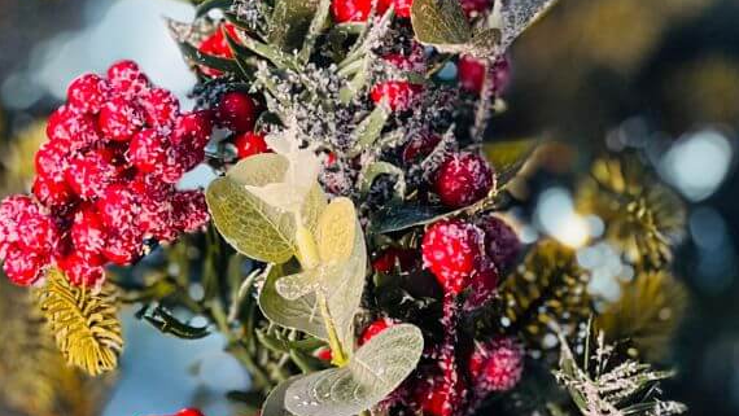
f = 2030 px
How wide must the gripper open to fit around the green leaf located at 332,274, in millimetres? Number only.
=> 22
